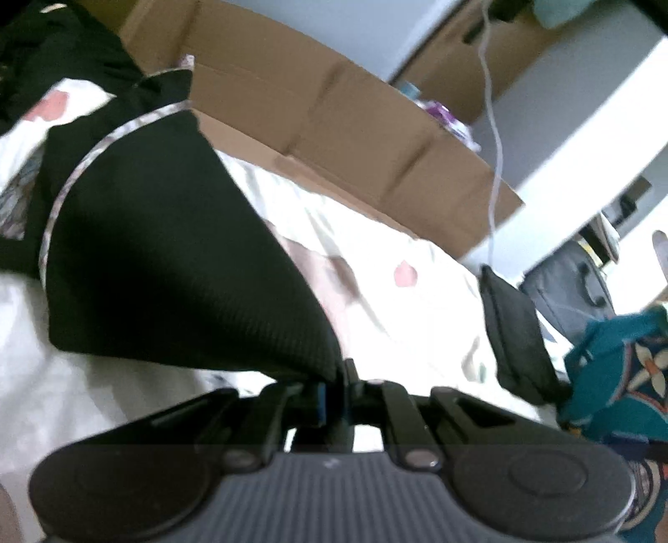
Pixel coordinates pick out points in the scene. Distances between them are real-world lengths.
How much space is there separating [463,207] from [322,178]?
1.069 ft

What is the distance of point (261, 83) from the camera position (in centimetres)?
48.5

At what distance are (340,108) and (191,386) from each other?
1.770ft

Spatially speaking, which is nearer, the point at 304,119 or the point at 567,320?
the point at 304,119

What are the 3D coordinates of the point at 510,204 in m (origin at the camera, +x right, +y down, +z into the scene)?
(0.418, -0.206, 0.589)

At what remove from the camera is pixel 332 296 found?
0.39 meters

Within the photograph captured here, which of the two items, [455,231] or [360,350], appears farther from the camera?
[455,231]

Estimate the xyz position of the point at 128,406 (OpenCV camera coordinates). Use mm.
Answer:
(-151, 85, 185)

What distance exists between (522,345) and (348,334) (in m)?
0.47

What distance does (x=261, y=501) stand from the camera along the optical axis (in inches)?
1.87

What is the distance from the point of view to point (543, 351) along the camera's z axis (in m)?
0.62

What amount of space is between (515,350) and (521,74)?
74.6 cm

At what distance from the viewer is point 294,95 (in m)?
0.50

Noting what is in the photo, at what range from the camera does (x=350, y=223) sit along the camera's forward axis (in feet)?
1.70

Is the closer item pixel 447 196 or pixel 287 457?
pixel 287 457

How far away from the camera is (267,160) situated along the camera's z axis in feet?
1.77

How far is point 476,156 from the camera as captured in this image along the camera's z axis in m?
0.54
